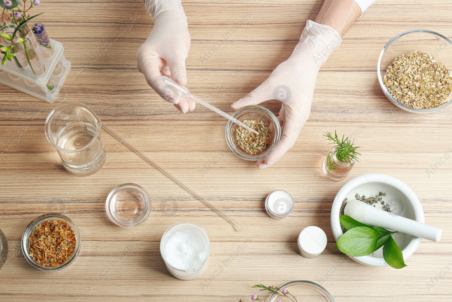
The camera depth at the white cylindrical container at (185, 250) is fifty-four centimetres.
In camera coordinates, the glass pipette at (173, 178) has a depth of fifty-eight centimetres.
The range from the camera to the white ceramic pestle at (390, 221) is fifty-four centimetres.
The straight-line distance between the white cylindrical container at (185, 250) and the small glass bowl at (37, 224) is nineteen centimetres.
A string stretched from the glass pipette at (173, 178) to the glass beaker at (76, 137) would measure fourteen centimetres.
The depth of the white latex glove at (295, 85) is sixty centimetres.
